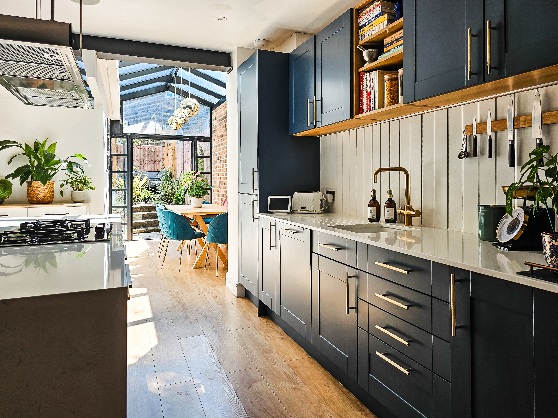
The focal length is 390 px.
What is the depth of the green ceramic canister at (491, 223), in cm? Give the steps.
Edge pixels: (492, 204), (492, 241)
Real size across the line of sight: about 16.5 cm
Size in pixels = 241 - 204 = 37 px
Depth = focal length * real size / size in pixels = 390 * 16.5 / 37 = 173.9 cm
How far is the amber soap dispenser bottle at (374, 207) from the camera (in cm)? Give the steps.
Edge pixels: (373, 189), (373, 222)
Real size across the line of sight: about 21.8 cm
Size in pixels = 222 - 189 = 33 px
Depth = focal length * real size / size in pixels = 390 * 21.8 / 33 = 257.6 cm
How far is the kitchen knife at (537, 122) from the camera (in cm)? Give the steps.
Edge pixels: (536, 90), (539, 163)
Real size across the line of sight: about 30.5 cm
Size in pixels = sqrt((539 - 536)^2 + (163 - 90)^2) = 73 px
Depth = focal length * real size / size in pixels = 390 * 30.5 / 73 = 162.9 cm
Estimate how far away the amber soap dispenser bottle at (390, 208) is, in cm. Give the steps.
Edge pixels: (390, 189), (390, 223)
Real size across the line of sight: about 21.8 cm
Size in pixels = 223 - 189 = 34 px
Depth = focal length * real size / size in pixels = 390 * 21.8 / 34 = 250.1 cm
